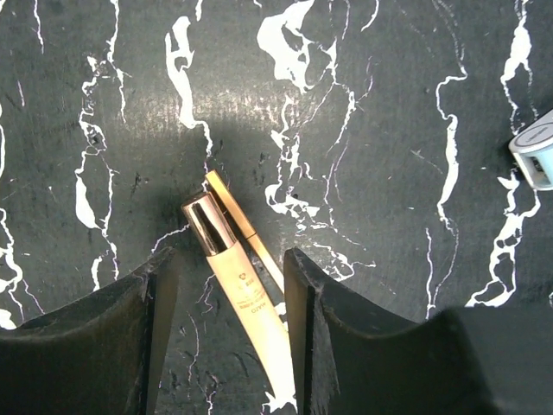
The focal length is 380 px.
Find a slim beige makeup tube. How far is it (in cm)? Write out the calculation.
Position in the image: (228, 261)
Edges: (232, 304), (263, 289)
Size in pixels = √((263 − 232)² + (304 − 289)²) = 34 px
Actual size ≈ 1.8 cm
Distance = focal length × actual size ÷ size in pixels = 380 × 1.8 ÷ 34 = 20.1 cm
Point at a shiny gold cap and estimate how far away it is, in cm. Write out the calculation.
Position in the image: (208, 224)
Edges: (193, 197), (223, 250)
Size in pixels = √((223 − 193)² + (250 − 197)²) = 61 px
Actual size ≈ 3.0 cm
Distance = focal length × actual size ÷ size in pixels = 380 × 3.0 ÷ 61 = 18.7 cm
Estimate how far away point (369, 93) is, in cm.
19.5
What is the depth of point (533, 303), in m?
0.230
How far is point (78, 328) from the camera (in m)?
0.068
